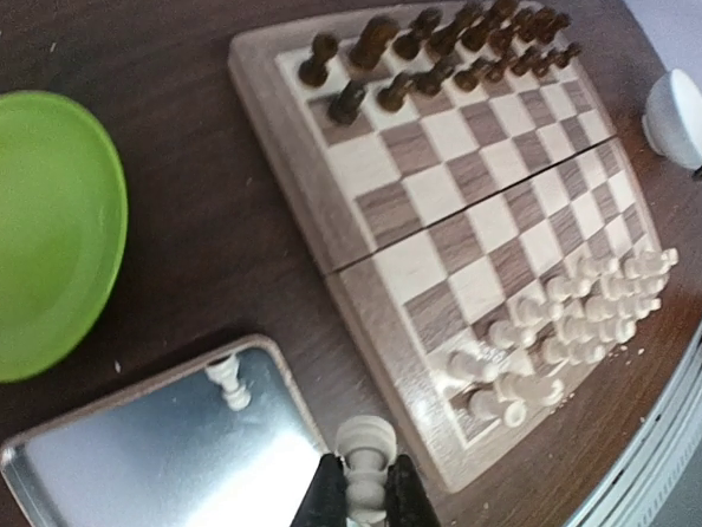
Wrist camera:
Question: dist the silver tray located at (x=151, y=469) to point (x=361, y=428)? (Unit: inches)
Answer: Approximately 5.5 in.

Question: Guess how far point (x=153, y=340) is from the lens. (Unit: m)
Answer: Approximately 0.181 m.

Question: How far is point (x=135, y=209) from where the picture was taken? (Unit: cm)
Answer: Approximately 18.7 cm.

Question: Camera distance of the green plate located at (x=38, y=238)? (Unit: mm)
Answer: Approximately 163 mm.

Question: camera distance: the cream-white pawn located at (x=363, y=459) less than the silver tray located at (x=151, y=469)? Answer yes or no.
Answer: Yes.

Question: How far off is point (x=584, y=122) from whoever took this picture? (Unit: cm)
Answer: Approximately 27.3 cm.

